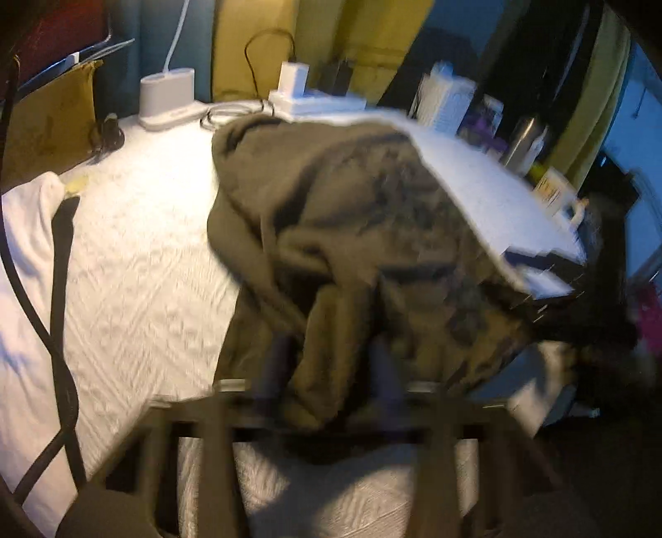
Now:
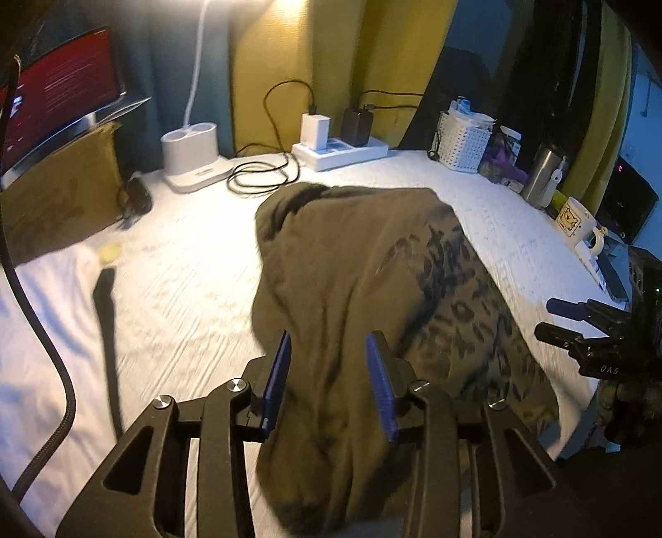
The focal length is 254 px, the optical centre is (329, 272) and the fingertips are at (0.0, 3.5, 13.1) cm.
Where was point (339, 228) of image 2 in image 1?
[294, 145]
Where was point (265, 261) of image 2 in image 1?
[220, 177]
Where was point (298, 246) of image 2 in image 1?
[252, 160]
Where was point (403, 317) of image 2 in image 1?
[357, 213]
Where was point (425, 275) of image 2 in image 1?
[380, 184]
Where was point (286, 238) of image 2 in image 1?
[240, 155]
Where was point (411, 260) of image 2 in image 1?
[369, 172]
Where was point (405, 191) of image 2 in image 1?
[366, 122]
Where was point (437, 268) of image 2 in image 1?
[393, 180]
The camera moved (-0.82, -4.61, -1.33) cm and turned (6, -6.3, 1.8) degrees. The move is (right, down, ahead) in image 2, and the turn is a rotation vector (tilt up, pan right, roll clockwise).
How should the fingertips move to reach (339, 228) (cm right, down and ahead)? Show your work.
In image 1: (294, 145)
Lens distortion: too large to triangulate
Depth ≈ 25.0 cm
Right of the camera = (x - centre x) · depth / focal length = (339 - 329) · 25.0 / 254 = 1.0 cm
Down from the camera = (y - centre y) · depth / focal length = (228 - 272) · 25.0 / 254 = -4.3 cm
Offset = (right, down, depth) - fingertips = (1.0, -4.3, 25.0) - (0.0, 3.5, 13.1) = (1.0, -7.8, 11.9) cm
Between the fingers? no
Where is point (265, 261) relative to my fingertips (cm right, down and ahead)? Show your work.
In image 1: (220, 177)
Lens distortion: too large to triangulate
Depth ≈ 22.4 cm
Right of the camera ≈ -5.9 cm
Down from the camera ≈ -1.0 cm
Offset = (right, down, depth) - fingertips = (-5.9, -1.0, 22.4) - (0.0, 3.5, 13.1) = (-5.9, -4.5, 9.3) cm
Between the fingers? no
